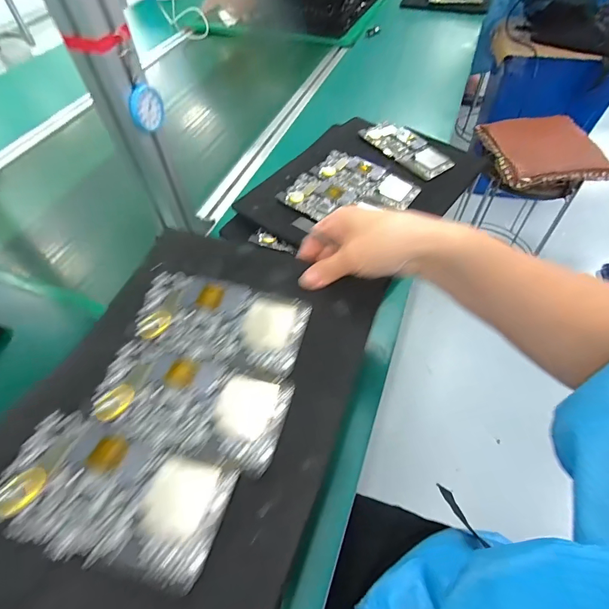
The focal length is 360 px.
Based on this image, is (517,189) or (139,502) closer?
(139,502)

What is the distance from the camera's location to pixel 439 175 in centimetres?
55.7

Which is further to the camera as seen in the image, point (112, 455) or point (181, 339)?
point (181, 339)

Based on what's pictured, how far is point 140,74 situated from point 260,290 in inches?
8.92

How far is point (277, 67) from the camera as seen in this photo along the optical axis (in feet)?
2.996

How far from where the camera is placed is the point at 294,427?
0.281 m

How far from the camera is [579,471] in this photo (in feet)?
0.772

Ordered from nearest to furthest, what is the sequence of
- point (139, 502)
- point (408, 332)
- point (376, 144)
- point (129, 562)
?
point (129, 562), point (139, 502), point (376, 144), point (408, 332)

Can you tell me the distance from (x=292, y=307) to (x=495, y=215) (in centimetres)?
133.6

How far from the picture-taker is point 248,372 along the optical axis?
303mm

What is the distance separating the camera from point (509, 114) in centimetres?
119.3

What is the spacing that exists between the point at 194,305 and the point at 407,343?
0.959 metres

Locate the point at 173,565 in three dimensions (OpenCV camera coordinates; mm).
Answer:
(-78, 156, 215)

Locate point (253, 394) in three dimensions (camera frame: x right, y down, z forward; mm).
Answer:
(-42, 73, 293)

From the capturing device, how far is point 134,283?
371 mm

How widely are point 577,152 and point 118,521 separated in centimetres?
120.9

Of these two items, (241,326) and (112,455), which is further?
(241,326)

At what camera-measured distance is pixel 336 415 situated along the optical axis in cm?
28.9

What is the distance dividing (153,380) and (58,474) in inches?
3.40

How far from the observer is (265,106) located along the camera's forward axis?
0.962 metres

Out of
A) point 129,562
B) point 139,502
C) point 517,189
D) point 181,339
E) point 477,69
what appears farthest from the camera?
point 477,69

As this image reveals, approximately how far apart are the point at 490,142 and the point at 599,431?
39.03 inches

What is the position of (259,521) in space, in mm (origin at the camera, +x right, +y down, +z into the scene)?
(-30, 145, 239)
